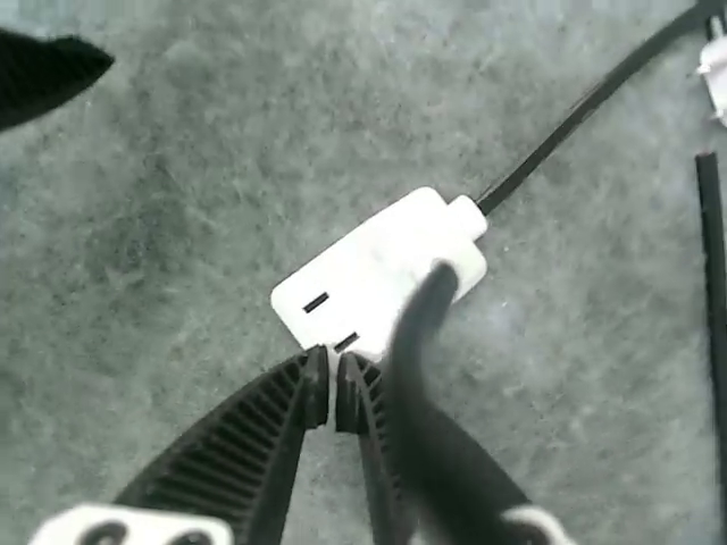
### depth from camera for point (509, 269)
16 centimeters

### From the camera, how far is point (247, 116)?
15 centimeters

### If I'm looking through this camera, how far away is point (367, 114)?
16 centimeters

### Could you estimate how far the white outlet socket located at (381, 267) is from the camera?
14 centimeters

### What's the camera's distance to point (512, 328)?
16 centimeters

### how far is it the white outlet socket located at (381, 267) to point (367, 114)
5 centimeters

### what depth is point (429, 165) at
16 centimeters

